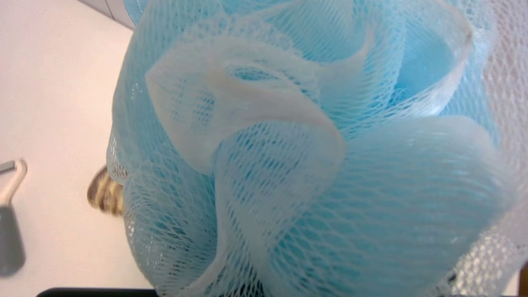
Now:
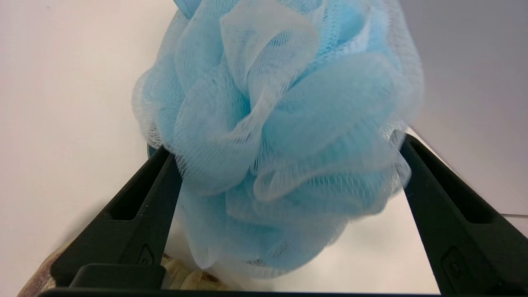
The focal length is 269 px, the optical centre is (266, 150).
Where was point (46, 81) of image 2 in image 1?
[77, 119]
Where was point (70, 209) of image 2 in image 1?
[99, 169]
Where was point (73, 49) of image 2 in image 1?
[86, 103]
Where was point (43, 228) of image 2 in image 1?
[89, 179]
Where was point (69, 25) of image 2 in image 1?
[82, 93]
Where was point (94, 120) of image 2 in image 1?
[102, 131]
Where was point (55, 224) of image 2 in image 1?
[93, 176]
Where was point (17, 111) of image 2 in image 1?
[67, 134]
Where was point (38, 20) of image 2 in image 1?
[68, 94]
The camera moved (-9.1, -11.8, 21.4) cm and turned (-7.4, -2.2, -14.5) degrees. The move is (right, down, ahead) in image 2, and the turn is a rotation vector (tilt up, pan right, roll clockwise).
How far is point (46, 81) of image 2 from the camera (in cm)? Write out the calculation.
Match in image 1: (77, 119)
Lens distortion: small
Without the rotation = (77, 119) rotated by (7.4, 2.2, 14.5) degrees = (104, 39)
Disparity in x = 104 − 46 = 58 px
Pixels from centre = 104 − 266 = -162 px
Depth = (focal length × move right − pixels from centre × move ahead) ÷ disparity = (269 × (-9.1) − (-162) × 21.4) ÷ 58 = (-2447.9 − (-3466.8)) ÷ 58 = 1018.9 ÷ 58 = 17.6 cm
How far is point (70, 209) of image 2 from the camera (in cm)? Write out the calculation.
Match in image 1: (99, 169)
Lens distortion: small
Without the rotation = (99, 169) rotated by (7.4, 2.2, 14.5) degrees = (116, 94)
Disparity in y = 94 − 209 = -115 px
Pixels from centre = 94 − 150 = -56 px
Depth = (focal length × move down − pixels from centre × move ahead) ÷ disparity = (269 × (-11.8) − (-56) × 21.4) ÷ (-115) = (-3174.2 − (-1198.4)) ÷ (-115) = -1975.8 ÷ (-115) = 17.2 cm
